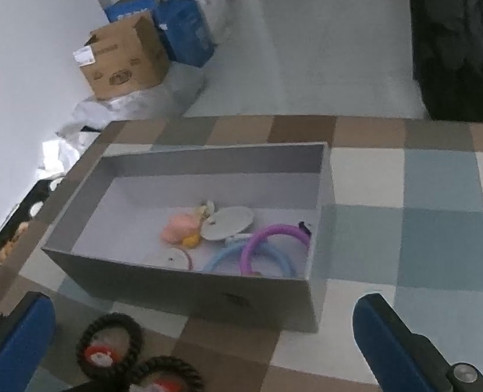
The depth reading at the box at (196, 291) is 18.8 centimeters.
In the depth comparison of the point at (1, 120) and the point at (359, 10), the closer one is the point at (1, 120).
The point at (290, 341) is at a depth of 19.8 centimeters.
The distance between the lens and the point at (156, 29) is 121.1 centimeters.
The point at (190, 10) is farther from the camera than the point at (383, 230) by 106.2 centimeters.
